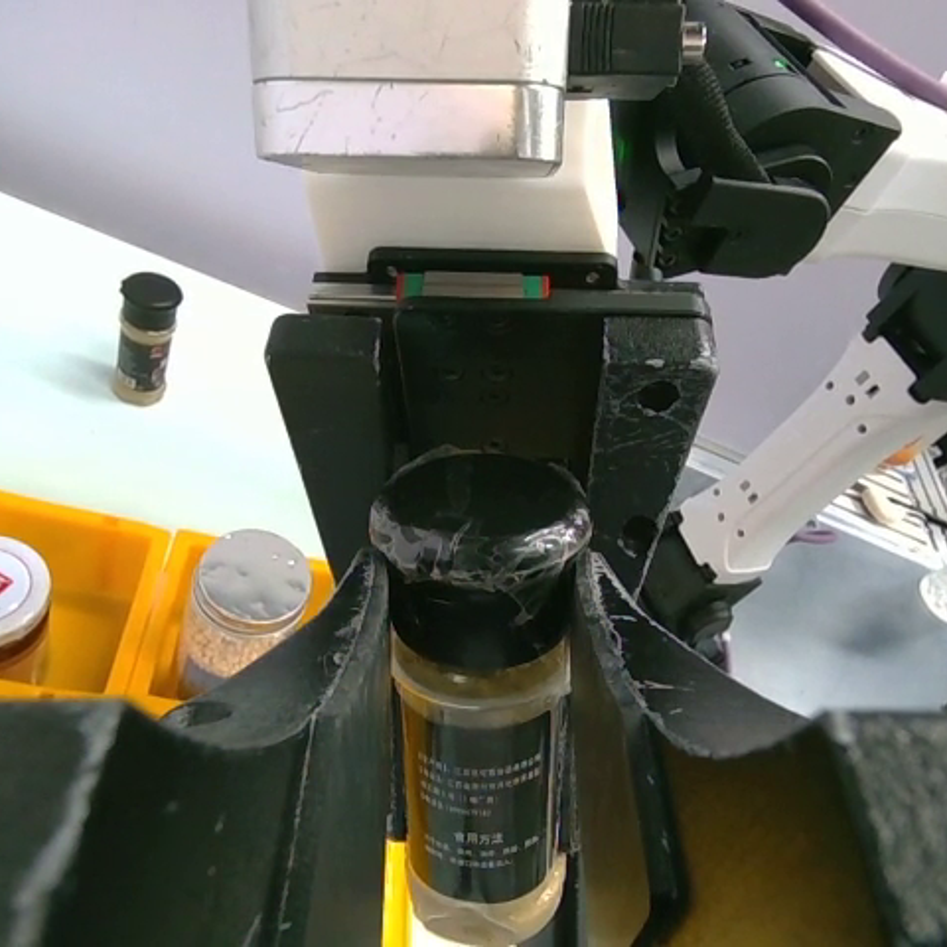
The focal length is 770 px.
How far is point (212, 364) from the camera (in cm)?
67.6
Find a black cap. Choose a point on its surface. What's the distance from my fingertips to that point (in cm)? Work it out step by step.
Where the fingertips would meet: at (488, 571), depth: about 14.9 cm
Black cap: at (150, 296), depth: about 55.5 cm
Ahead = object depth - fingertip depth = 55.5 - 14.9 = 40.6 cm
Right of the fingertips: about -24.9 cm
Down from the fingertips: about -15.0 cm
Distance = sqrt(ahead^2 + right^2 + down^2) = sqrt(40.6^2 + (-24.9)^2 + (-15.0)^2) = 49.9 cm
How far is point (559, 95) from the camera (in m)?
0.107
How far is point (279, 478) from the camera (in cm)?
62.9
